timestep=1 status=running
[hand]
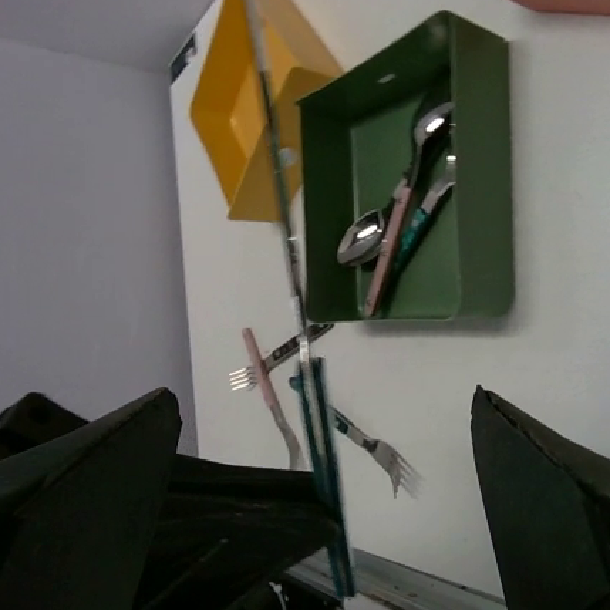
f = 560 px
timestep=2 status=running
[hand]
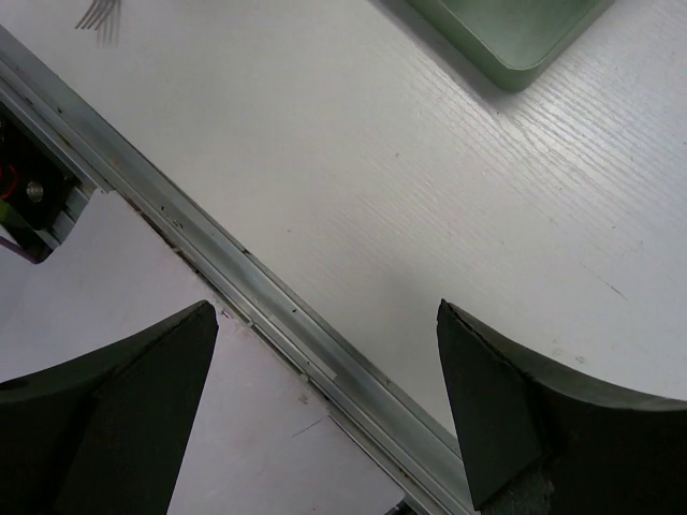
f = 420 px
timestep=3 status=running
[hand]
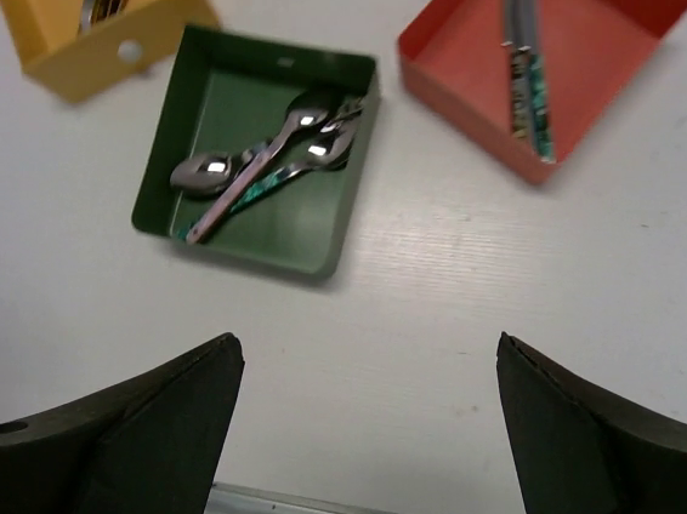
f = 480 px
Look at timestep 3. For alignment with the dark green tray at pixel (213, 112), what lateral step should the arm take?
7.0 inches to the left.
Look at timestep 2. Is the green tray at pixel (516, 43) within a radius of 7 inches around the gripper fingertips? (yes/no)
No.
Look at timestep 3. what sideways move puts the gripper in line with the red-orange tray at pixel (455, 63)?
2.8 inches to the right.
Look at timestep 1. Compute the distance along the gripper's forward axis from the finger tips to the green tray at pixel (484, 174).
9.4 inches.
